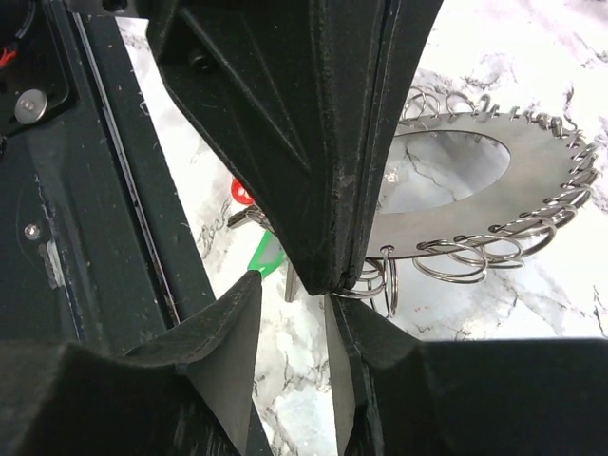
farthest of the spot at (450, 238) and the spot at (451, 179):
The spot at (451, 179)
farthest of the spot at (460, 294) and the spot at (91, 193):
The spot at (91, 193)
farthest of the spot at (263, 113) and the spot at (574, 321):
The spot at (574, 321)
